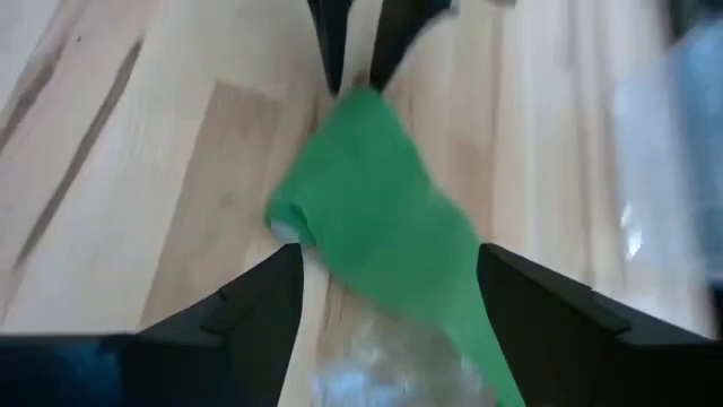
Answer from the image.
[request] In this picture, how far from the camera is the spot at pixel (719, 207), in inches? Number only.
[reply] 16.5
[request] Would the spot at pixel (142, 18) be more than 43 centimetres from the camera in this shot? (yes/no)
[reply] no
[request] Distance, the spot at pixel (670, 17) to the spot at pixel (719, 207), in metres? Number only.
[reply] 0.299
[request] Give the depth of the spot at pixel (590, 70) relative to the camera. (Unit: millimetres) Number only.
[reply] 412
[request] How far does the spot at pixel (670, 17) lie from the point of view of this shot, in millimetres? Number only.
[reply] 529
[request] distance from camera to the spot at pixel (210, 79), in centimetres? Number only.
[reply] 22.9
